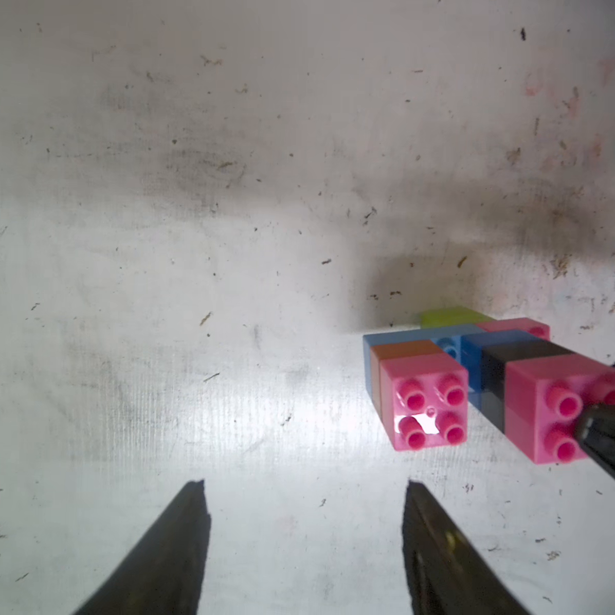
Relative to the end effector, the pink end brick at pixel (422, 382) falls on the right.
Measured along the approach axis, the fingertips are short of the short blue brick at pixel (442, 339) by 0.091m.
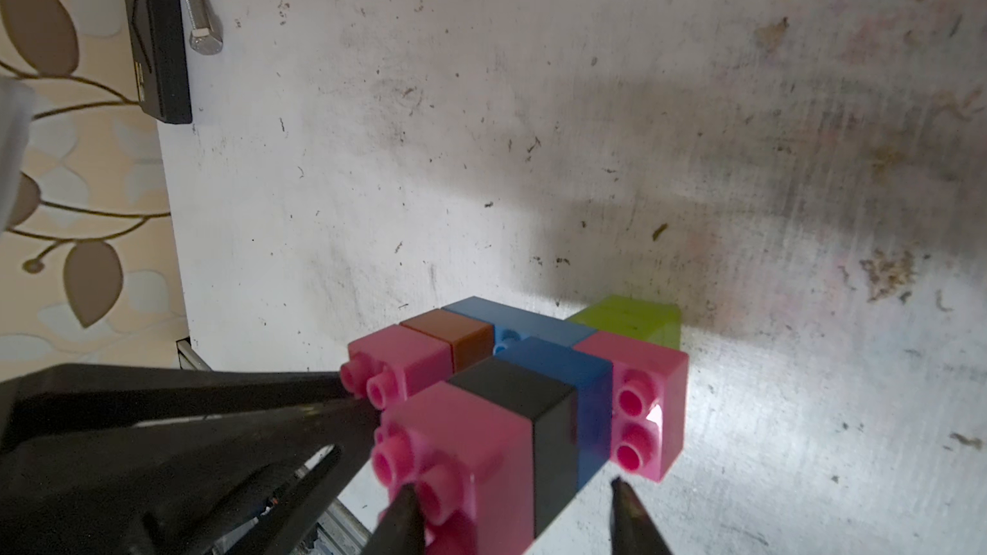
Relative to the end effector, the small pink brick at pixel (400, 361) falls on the left.
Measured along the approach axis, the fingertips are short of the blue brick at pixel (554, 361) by 0.043m.
